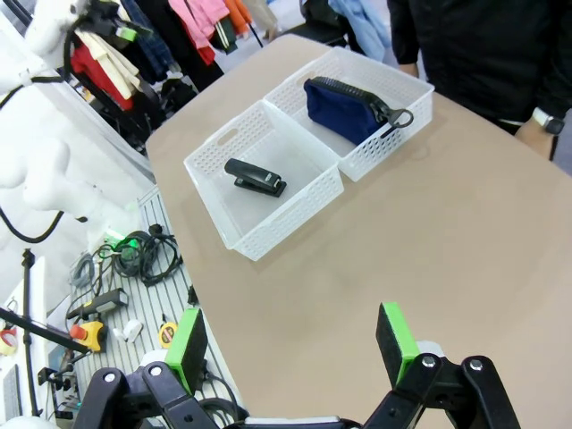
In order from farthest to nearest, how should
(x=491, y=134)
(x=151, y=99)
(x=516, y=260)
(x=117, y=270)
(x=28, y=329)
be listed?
(x=151, y=99)
(x=117, y=270)
(x=28, y=329)
(x=491, y=134)
(x=516, y=260)

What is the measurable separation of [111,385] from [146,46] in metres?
1.824

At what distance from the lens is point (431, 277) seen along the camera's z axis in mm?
399

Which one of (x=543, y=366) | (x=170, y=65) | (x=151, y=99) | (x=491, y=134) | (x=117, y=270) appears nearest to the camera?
(x=543, y=366)

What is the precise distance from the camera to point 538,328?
297 mm

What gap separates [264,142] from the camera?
2.267 ft

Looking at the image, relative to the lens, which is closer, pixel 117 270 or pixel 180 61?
pixel 117 270

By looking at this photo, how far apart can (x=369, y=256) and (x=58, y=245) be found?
2.212 m

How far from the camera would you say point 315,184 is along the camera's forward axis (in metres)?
0.478

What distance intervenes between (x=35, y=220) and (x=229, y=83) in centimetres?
161.9

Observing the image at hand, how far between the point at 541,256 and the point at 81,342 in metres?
1.011

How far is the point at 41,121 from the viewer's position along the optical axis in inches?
54.55

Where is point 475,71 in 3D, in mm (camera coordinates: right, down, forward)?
(371, -296, 516)

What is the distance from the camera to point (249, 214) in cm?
59.7

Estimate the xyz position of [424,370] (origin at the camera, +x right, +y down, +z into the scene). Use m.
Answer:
(0.044, 0.047, 0.089)

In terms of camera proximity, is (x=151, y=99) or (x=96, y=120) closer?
(x=96, y=120)

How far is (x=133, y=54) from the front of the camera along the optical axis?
1520mm

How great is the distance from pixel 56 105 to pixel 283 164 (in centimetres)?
158.9

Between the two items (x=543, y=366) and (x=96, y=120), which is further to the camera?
(x=96, y=120)

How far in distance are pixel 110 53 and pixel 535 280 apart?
1802 mm

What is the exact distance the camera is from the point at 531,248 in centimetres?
34.9

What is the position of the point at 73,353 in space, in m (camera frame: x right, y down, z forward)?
(-0.591, 0.367, 0.714)

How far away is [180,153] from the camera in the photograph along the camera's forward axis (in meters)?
0.828
